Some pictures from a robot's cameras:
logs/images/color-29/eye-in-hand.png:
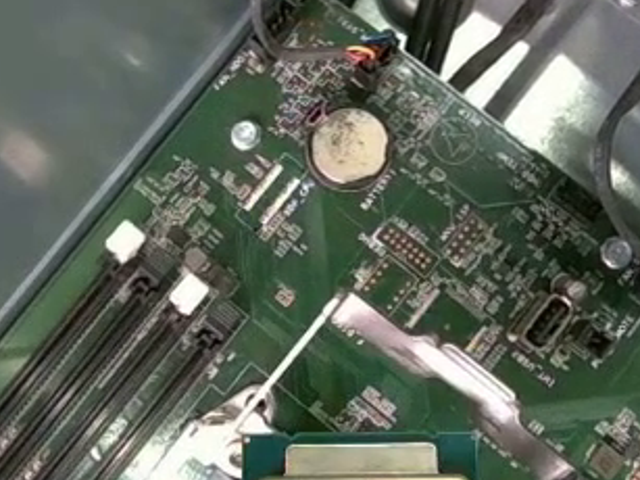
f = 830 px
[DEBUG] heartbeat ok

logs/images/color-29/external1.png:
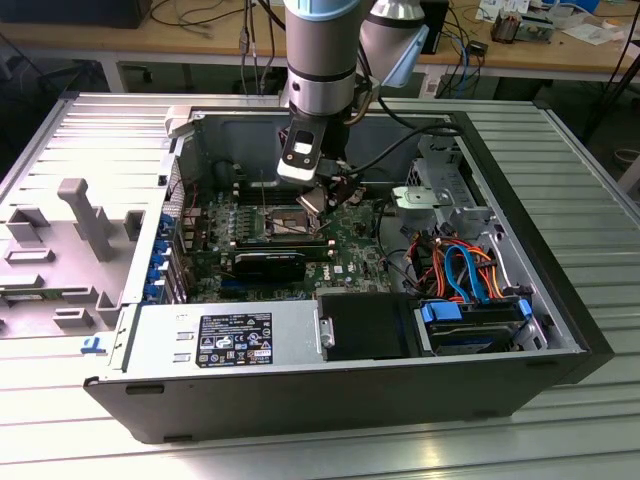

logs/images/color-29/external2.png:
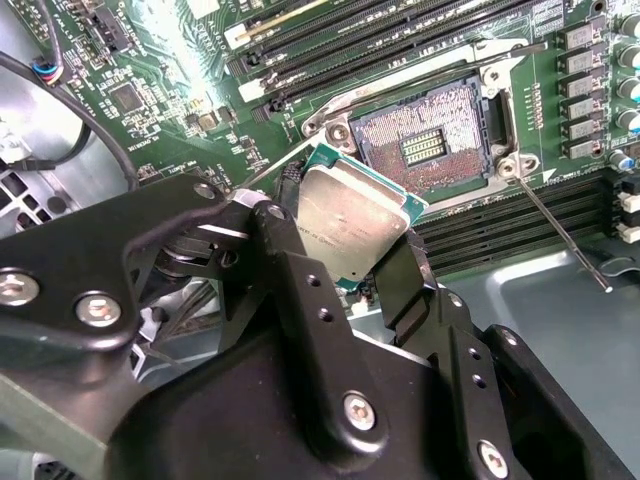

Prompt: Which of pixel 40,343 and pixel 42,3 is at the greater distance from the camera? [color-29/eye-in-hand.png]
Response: pixel 40,343

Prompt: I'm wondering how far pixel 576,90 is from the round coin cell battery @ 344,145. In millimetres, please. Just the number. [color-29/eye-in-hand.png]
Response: 71

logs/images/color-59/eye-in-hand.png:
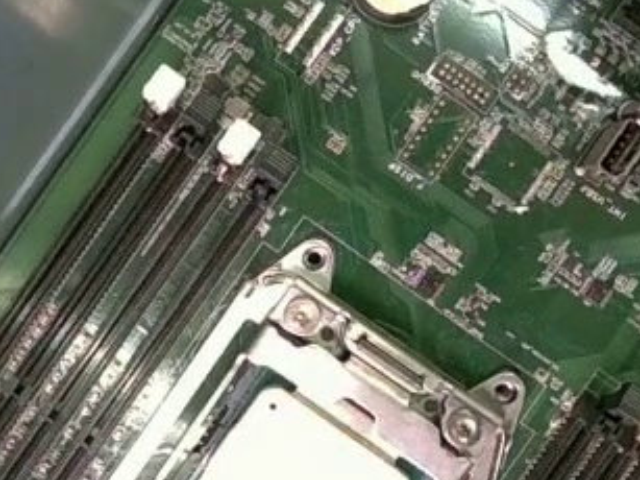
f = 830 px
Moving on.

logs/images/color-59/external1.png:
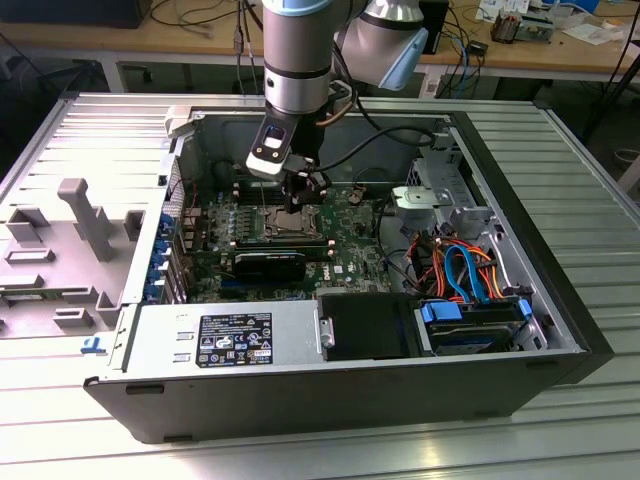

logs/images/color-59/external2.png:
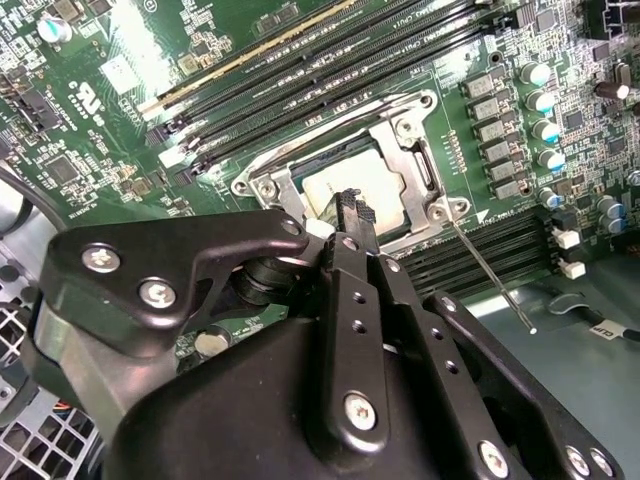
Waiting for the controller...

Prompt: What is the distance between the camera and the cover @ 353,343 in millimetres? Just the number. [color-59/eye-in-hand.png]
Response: 193

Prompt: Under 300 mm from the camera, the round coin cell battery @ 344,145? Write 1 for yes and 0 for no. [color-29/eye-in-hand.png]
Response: 1

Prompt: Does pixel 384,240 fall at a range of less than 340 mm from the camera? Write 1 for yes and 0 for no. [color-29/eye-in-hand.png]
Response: 1

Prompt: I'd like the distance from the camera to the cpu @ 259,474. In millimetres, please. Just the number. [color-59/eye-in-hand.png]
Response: 192

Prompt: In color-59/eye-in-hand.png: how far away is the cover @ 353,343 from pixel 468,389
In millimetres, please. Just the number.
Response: 31

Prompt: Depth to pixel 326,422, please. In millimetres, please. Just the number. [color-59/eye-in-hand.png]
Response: 193

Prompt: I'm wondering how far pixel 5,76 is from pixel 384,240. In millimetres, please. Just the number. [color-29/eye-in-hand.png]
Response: 112

